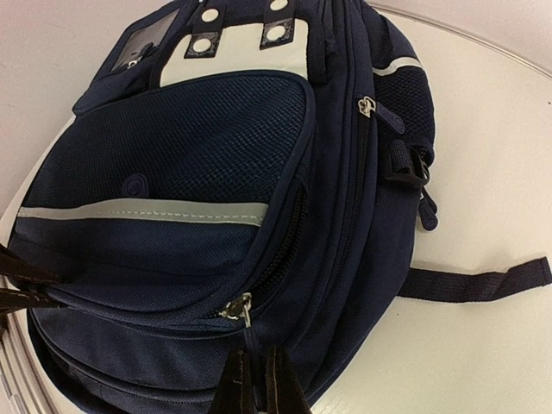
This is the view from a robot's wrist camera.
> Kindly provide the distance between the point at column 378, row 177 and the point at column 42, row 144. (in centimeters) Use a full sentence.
From the point at column 378, row 177 to the point at column 42, row 144 it is 62.9 cm.
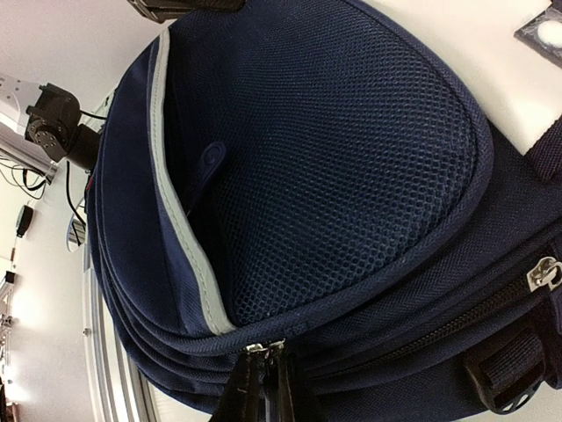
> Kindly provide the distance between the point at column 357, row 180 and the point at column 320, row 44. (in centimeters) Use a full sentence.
From the point at column 357, row 180 to the point at column 320, row 44 it is 7.2 cm.
